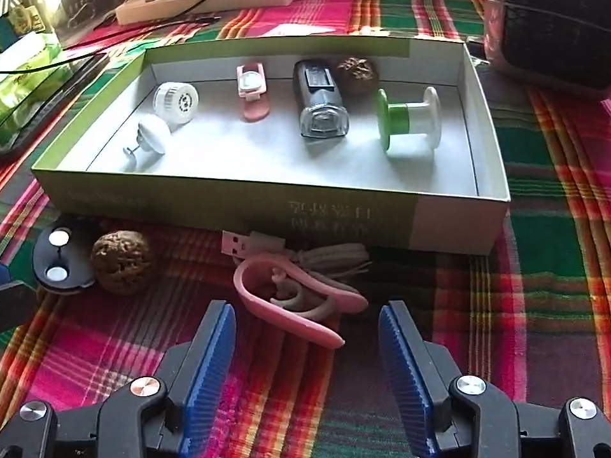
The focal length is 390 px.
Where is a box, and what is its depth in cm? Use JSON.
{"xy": [244, 194], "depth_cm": 15.9}
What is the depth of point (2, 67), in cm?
30.9
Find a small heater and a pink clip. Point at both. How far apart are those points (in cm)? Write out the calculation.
Small heater: pixel (562, 2), depth ≈ 18.8 cm
Pink clip: pixel (261, 269), depth ≈ 15.2 cm
Difference in the image plane ≈ 24.6 cm
Depth difference = 18.8 - 15.2 = 3.6 cm
Straight-line distance = sqrt(difference in the image plane^2 + depth difference^2) = sqrt(24.6^2 + 3.6^2) = 24.9 cm
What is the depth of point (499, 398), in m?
0.070
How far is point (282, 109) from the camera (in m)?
0.248
